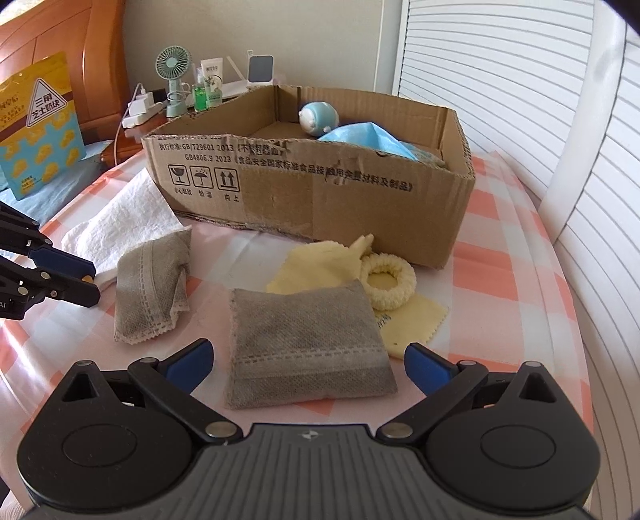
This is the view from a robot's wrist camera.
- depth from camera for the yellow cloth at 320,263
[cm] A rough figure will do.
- 17 centimetres
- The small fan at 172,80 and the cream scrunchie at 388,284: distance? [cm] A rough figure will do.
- 80 centimetres
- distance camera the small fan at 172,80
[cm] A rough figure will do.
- 62 centimetres
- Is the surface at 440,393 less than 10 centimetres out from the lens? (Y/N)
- Y
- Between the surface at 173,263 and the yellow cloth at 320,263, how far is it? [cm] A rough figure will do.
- 9 centimetres
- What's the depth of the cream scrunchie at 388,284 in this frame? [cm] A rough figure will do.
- 19 centimetres
